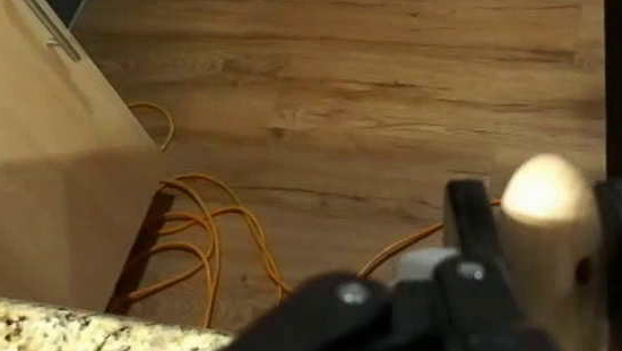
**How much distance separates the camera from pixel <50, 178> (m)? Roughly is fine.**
Its depth is about 1.24 m.

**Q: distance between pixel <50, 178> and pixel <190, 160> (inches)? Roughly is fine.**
About 16 in apart.

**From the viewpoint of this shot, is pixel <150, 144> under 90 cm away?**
no

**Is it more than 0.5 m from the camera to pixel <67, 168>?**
yes

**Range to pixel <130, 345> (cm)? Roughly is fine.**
About 46 cm from the camera.

